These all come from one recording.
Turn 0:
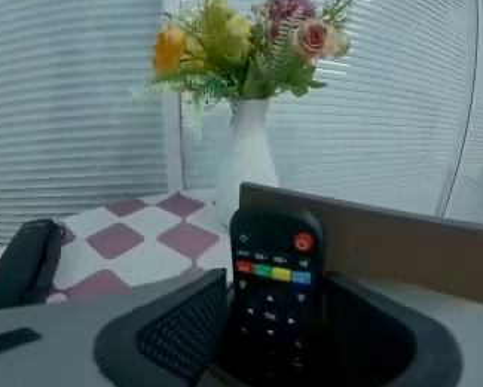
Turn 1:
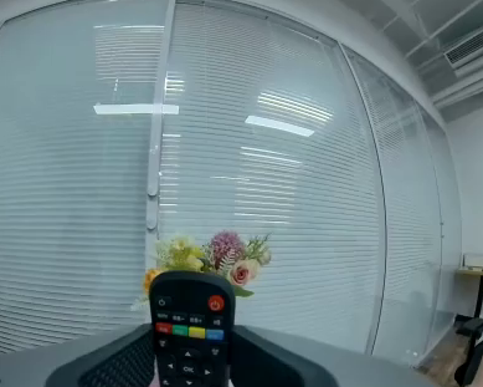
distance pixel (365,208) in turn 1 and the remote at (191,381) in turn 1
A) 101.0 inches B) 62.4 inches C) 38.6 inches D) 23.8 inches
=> C
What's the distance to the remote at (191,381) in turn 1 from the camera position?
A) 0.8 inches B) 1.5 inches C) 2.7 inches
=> C
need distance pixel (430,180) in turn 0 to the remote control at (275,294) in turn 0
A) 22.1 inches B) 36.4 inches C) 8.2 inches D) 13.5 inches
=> B
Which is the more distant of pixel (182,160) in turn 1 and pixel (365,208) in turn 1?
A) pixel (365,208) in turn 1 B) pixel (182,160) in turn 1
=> A
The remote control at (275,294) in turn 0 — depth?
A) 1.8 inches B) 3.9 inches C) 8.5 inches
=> B
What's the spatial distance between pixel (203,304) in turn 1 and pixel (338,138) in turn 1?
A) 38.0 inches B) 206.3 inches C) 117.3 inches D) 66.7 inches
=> A
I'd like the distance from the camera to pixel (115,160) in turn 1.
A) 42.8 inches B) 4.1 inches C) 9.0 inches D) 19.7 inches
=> D
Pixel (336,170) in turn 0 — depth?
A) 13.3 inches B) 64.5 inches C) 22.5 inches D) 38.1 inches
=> C
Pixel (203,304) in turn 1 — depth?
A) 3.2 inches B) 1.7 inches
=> A
